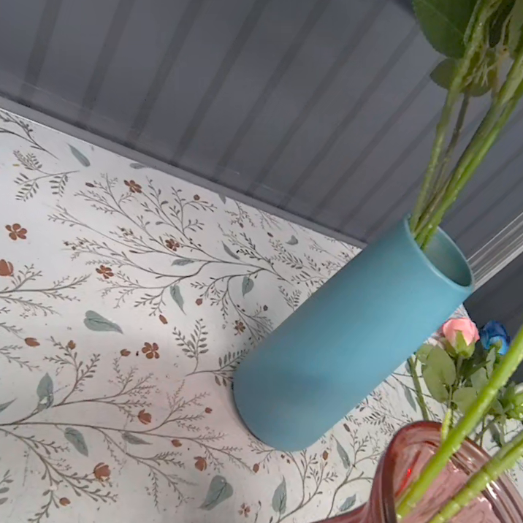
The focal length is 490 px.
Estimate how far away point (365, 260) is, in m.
0.350
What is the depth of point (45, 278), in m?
0.401
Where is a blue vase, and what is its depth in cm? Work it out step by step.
Position in the image: (344, 343)
Edge pixels: (248, 428), (454, 242)
Size in pixels = sqrt((454 - 248)^2 + (428 - 242)^2) = 278 px
True size ≈ 22.3 cm
Depth = focal length * true size / size in pixels = 490 * 22.3 / 278 = 39.3 cm
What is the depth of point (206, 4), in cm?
48.6
